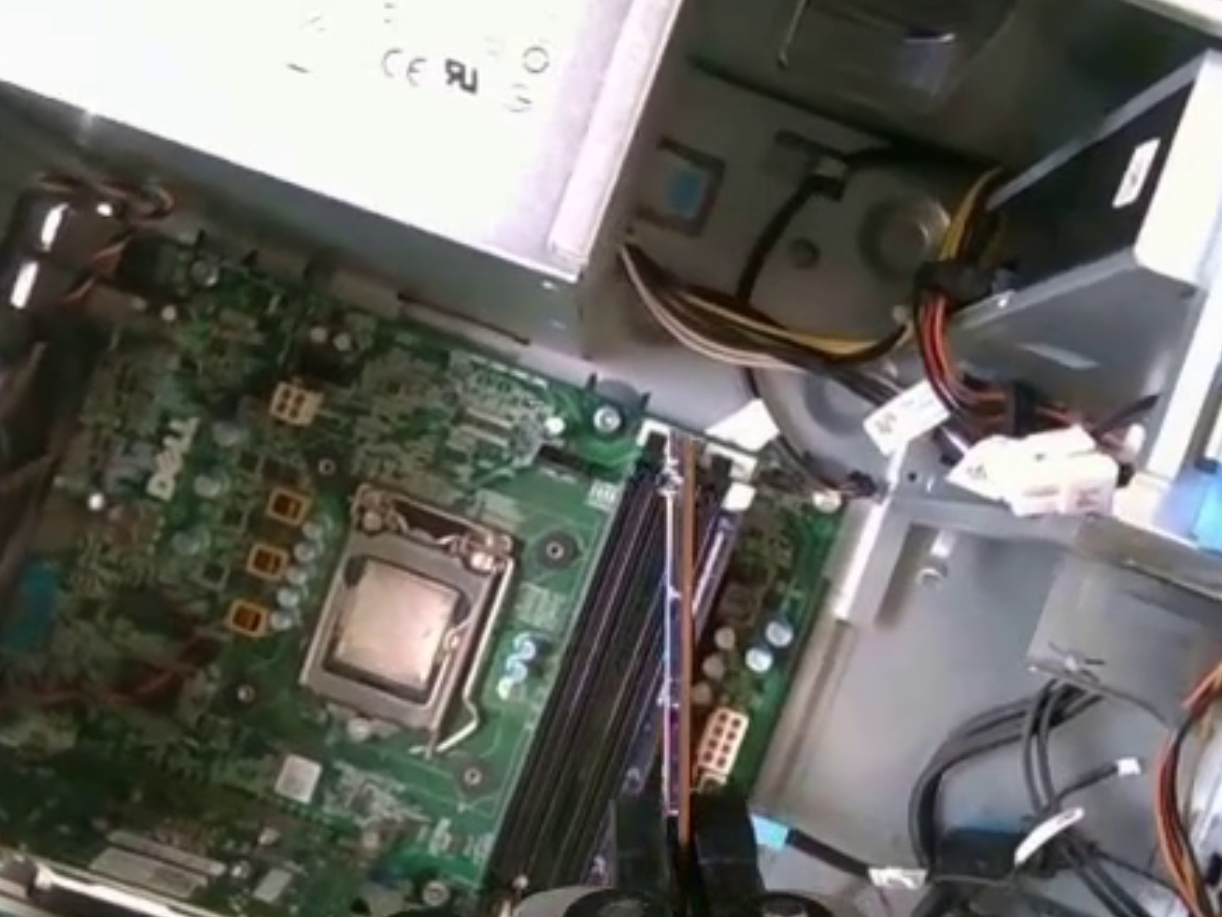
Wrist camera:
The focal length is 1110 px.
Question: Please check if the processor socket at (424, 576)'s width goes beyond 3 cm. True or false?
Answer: true

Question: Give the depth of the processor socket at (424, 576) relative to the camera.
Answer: roughly 338 mm

